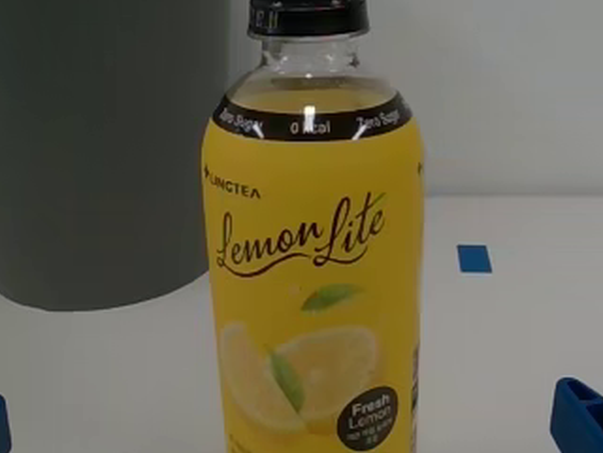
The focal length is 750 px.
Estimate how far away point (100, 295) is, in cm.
42.6
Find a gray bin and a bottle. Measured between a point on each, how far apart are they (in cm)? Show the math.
Gray bin: at (72, 85), depth ≈ 37.0 cm
Bottle: at (313, 189), depth ≈ 18.2 cm
Difference in the image plane ≈ 12.3 cm
Depth difference = 37.0 − 18.2 = 18.8 cm
Total distance = √(difference in the image plane² + depth difference²) = √(12.3² + 18.8²) = 22.5 cm
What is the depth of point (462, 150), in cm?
55.6
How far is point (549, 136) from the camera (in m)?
0.545
